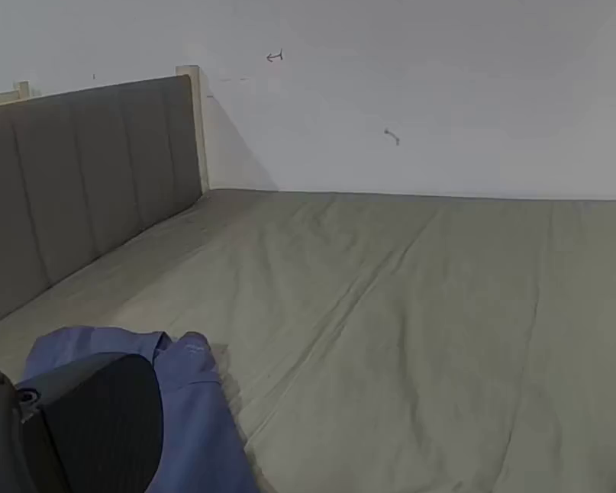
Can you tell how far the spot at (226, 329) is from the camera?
0.671 m
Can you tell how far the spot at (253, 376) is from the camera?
0.568 m
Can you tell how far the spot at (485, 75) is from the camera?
0.983 m
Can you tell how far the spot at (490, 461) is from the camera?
0.392 m
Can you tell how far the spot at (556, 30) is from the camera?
0.870 m
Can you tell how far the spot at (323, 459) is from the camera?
0.433 m
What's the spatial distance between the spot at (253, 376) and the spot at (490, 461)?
0.308 m
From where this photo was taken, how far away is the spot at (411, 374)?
0.537 m
